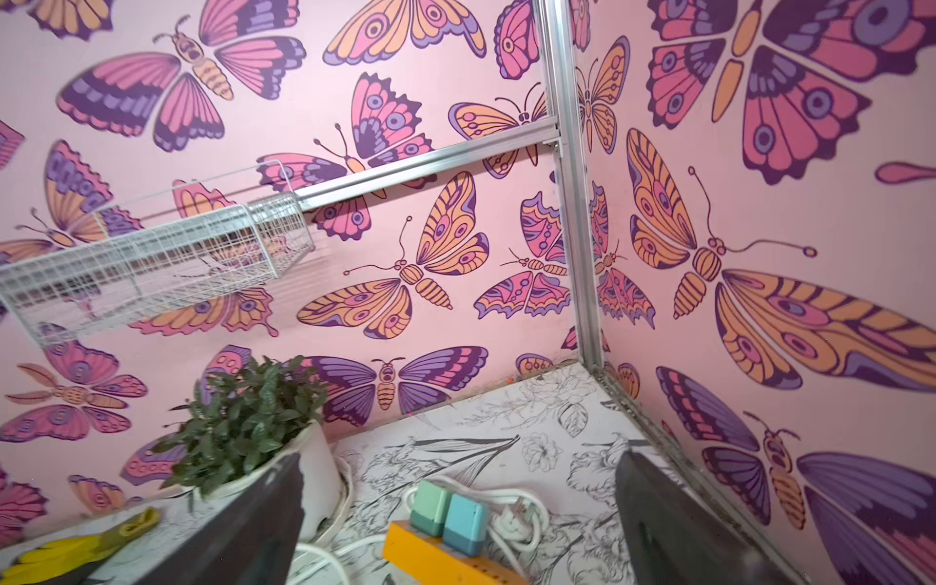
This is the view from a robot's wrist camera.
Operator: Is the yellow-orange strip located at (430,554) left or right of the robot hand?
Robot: left
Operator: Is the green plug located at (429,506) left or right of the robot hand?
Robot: left
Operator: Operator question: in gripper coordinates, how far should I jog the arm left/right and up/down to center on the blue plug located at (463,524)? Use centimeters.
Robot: right by 0.3cm, down by 29.2cm
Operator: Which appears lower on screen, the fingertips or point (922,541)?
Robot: point (922,541)
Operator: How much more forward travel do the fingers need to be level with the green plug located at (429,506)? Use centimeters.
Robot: roughly 17.7cm
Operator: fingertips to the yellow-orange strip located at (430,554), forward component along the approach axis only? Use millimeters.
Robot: roughly 126mm
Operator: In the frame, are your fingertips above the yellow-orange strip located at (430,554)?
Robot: yes
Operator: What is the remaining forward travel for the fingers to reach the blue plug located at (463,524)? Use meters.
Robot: roughly 0.152m
